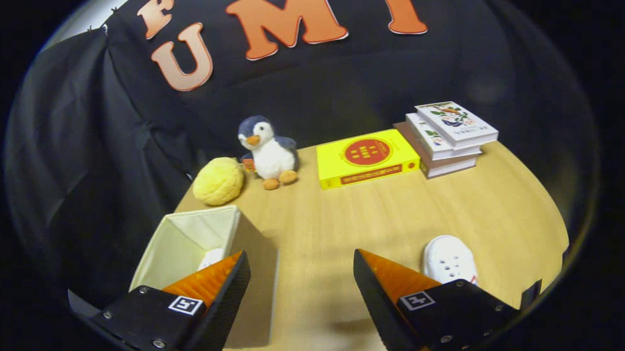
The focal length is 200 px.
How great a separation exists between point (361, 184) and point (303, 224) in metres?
0.185

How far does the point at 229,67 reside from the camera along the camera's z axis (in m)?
0.632

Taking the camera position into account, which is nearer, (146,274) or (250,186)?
(146,274)

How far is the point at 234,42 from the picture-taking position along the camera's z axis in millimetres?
556

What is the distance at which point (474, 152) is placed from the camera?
1.325 ft

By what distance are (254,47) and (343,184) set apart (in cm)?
61.7

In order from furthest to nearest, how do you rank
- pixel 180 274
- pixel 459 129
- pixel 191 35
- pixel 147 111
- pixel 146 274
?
pixel 147 111
pixel 191 35
pixel 459 129
pixel 180 274
pixel 146 274

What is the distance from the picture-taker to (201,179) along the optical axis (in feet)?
1.764

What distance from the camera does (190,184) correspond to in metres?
1.042

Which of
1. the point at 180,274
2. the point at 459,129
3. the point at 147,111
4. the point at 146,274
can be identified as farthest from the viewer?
the point at 147,111

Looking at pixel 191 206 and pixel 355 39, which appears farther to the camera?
pixel 191 206

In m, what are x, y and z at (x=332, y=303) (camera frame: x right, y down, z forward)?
(0.036, 0.240, 0.273)

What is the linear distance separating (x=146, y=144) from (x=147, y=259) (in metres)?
0.873

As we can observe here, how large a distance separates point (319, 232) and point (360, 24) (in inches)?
29.05

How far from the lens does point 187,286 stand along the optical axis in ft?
0.267

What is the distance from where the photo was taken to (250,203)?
0.565 meters

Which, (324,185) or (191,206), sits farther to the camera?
(191,206)

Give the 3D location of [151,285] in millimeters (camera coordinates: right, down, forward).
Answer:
(-275, 226, 219)

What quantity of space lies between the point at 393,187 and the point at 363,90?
16.96 inches

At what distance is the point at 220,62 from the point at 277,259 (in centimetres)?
78.6

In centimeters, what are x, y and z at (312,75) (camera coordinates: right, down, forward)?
(0.4, -40.5, 64.3)

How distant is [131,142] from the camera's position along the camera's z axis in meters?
0.746

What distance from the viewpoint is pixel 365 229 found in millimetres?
392
